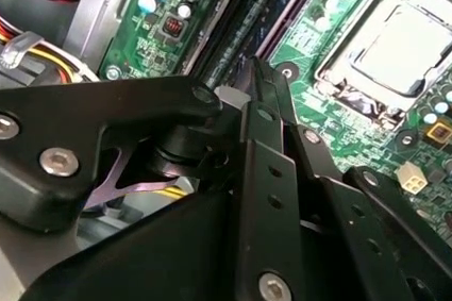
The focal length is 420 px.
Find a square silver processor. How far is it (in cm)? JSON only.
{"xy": [406, 49], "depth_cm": 19.0}
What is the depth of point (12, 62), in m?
0.172
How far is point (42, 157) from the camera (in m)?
0.071
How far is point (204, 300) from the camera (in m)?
0.064
